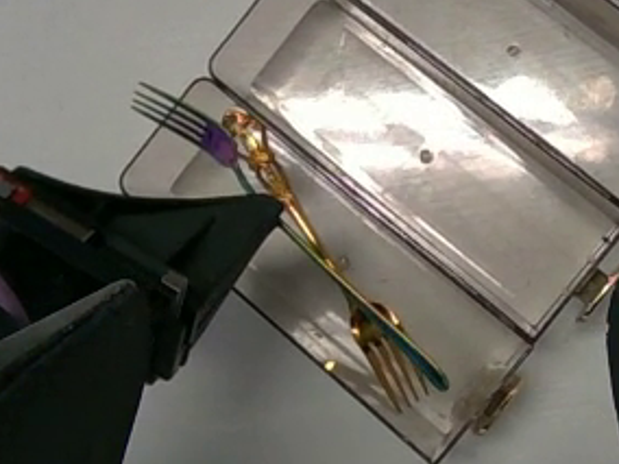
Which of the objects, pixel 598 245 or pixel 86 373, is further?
pixel 598 245

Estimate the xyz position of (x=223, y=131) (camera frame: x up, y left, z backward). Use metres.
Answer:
(0.059, 0.049, -0.510)

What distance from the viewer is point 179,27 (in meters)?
0.535

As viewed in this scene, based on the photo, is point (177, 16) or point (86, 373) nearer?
point (86, 373)

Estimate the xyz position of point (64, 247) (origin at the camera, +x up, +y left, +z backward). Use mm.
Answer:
(-6, 93, -341)

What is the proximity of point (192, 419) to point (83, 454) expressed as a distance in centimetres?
40.2

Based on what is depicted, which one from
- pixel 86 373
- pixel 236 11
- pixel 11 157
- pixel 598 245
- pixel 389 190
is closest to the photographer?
pixel 86 373

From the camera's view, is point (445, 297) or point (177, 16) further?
point (177, 16)

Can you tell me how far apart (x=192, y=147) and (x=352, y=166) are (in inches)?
3.87

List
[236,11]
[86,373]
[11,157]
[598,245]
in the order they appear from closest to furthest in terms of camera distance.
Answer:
[86,373], [598,245], [236,11], [11,157]

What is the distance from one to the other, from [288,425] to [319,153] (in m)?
0.160

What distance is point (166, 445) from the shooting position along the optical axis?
0.523 meters

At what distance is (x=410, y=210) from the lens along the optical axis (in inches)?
19.28

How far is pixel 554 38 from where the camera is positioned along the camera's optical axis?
47.2 centimetres

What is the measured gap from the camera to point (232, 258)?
1.256 ft

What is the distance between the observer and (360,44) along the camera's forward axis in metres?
0.503

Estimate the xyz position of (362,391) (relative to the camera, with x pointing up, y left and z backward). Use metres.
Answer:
(-0.091, -0.031, -0.491)

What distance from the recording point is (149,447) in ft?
1.724

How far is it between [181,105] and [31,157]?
0.129m

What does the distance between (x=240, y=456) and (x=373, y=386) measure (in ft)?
0.295

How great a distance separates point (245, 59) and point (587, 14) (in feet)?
0.642

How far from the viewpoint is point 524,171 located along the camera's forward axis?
18.64 inches

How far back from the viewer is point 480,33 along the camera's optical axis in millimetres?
484
